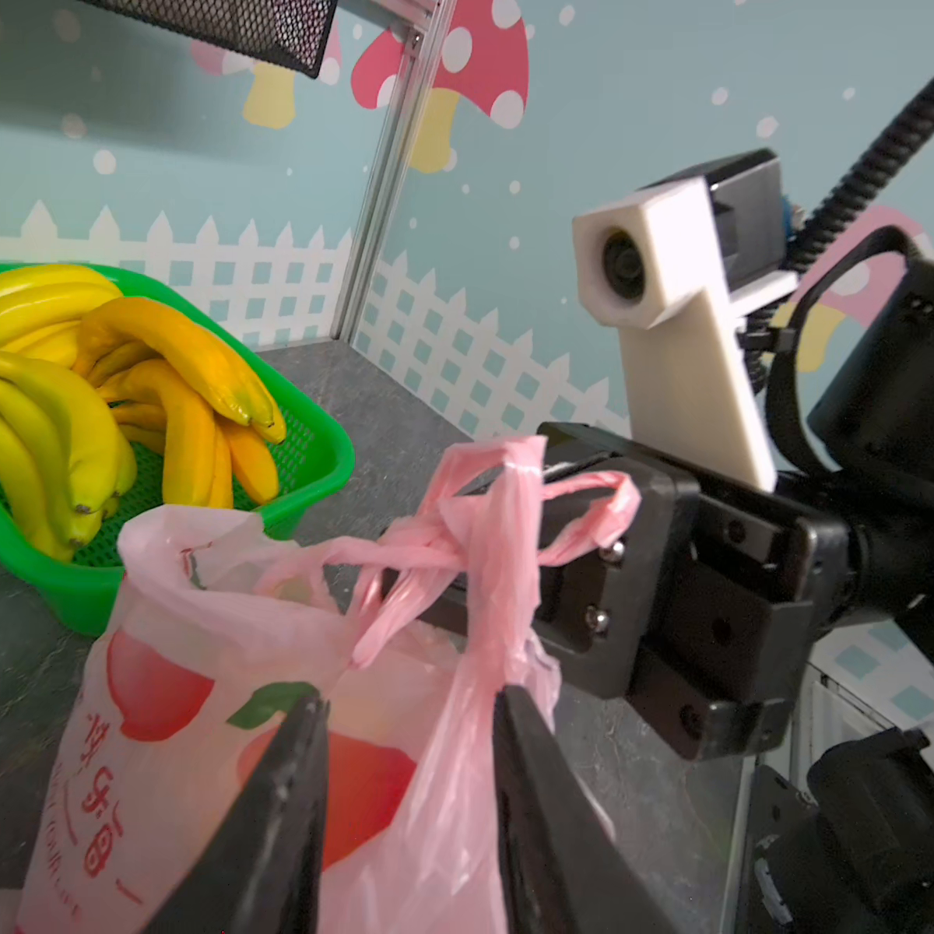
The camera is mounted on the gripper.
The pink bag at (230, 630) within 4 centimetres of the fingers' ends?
no
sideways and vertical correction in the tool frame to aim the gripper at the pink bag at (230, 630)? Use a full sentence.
To line the gripper up with the pink bag at (230, 630) in its own frame, it should move 5.3 centimetres to the left and 2.7 centimetres down.
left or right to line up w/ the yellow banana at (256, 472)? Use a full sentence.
The yellow banana at (256, 472) is positioned to the gripper's left.
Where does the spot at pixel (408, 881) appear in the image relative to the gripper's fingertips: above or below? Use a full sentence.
In the image, the spot at pixel (408, 881) is below the gripper's fingertips.
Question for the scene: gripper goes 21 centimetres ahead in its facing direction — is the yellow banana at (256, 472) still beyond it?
yes
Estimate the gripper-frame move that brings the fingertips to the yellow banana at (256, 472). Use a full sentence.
In the end effector's own frame, reaching the yellow banana at (256, 472) takes a move of 12.8 centimetres to the left, 12.7 centimetres down and 32.9 centimetres forward.
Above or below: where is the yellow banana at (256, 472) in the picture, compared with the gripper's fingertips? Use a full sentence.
The yellow banana at (256, 472) appears above the gripper's fingertips in the picture.
